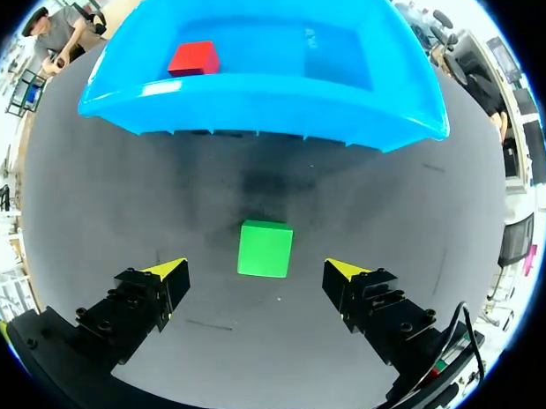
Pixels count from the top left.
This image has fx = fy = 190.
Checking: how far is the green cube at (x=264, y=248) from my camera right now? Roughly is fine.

11 centimetres

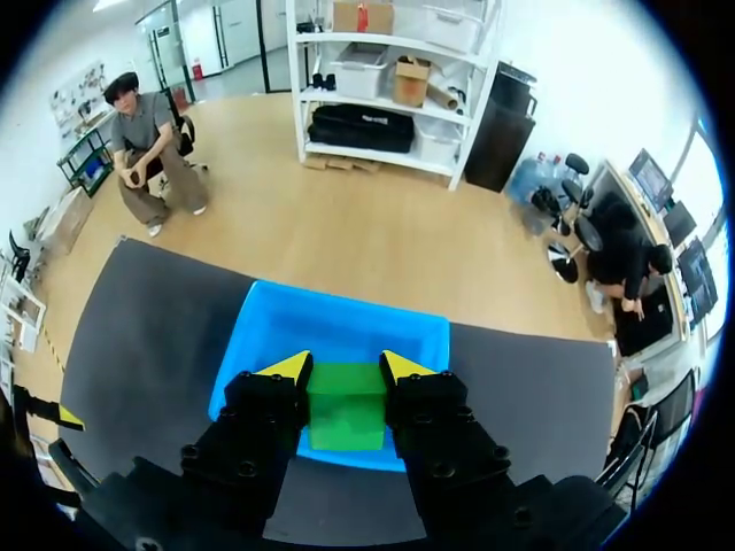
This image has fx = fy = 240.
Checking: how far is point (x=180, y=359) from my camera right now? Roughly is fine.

27 centimetres

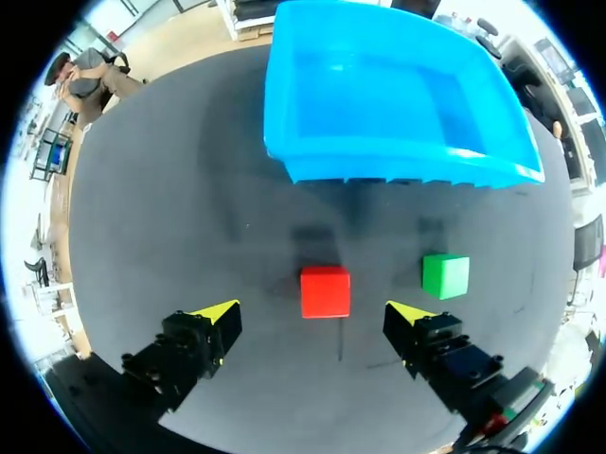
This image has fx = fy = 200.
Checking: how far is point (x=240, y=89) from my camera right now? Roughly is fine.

15 centimetres

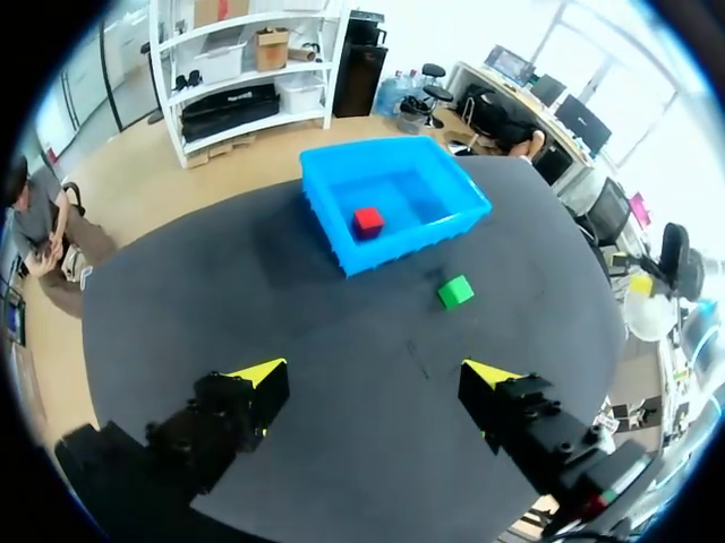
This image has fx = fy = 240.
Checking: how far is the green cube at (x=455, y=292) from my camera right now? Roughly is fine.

28 centimetres

